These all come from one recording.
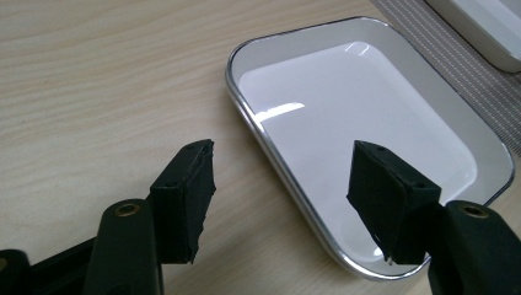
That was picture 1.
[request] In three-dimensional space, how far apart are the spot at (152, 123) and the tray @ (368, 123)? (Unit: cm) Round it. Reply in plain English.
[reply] Estimated: 14 cm.
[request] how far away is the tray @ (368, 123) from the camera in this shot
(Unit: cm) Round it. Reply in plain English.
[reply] About 18 cm from the camera.
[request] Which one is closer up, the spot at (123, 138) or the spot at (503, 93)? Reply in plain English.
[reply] The spot at (123, 138) is closer to the camera.
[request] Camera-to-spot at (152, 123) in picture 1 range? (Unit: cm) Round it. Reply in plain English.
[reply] It's 15 cm away.
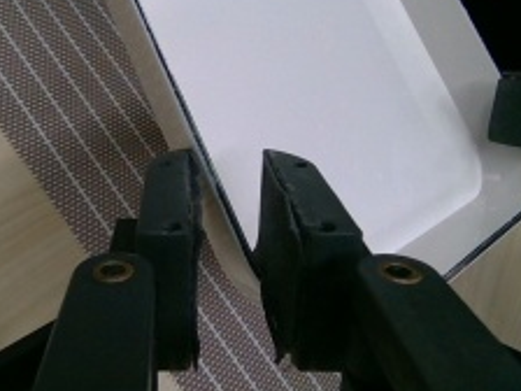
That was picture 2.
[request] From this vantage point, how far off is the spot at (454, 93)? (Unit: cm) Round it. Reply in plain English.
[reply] Depth: 21 cm.
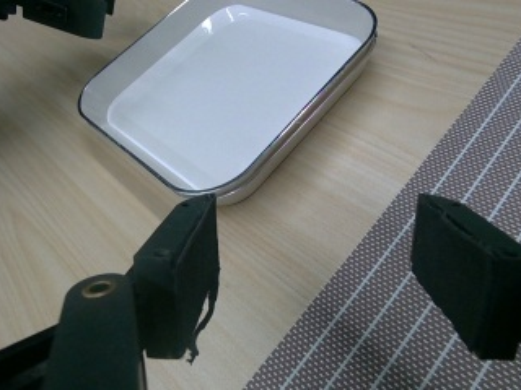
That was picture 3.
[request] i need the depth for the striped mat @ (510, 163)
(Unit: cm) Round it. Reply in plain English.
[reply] Approximately 15 cm.
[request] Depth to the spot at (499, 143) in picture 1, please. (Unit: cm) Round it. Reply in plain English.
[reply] Around 17 cm.
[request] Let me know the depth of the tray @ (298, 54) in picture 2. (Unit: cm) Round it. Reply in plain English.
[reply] 18 cm, roughly.
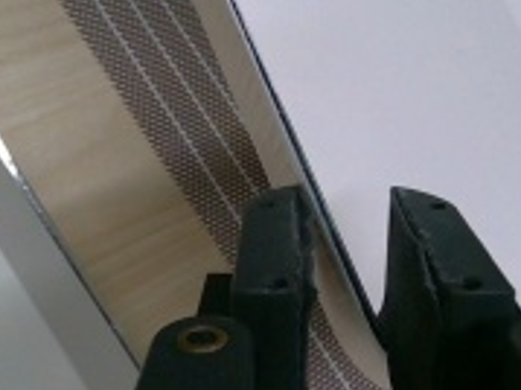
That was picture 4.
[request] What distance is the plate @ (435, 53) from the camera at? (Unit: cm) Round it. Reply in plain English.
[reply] Close to 18 cm.
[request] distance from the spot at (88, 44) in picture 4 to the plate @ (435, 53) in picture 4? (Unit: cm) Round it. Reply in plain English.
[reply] Somewhere around 11 cm.
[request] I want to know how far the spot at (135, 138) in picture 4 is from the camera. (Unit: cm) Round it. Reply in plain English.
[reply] About 21 cm.
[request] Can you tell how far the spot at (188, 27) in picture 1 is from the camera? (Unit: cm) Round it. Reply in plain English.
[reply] I'd say 19 cm.
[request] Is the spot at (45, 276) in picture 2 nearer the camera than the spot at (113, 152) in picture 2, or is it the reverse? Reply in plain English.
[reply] The spot at (45, 276) in picture 2 is closer to the camera.
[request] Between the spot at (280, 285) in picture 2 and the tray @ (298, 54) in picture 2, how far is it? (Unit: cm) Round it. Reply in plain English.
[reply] I'd say 11 cm.
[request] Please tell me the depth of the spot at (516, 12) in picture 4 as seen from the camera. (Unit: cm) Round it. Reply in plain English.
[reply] Its depth is about 20 cm.
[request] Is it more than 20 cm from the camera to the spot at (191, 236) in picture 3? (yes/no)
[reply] no
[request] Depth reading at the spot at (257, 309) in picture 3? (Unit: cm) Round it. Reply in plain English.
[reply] The spot at (257, 309) in picture 3 sits about 15 cm away.
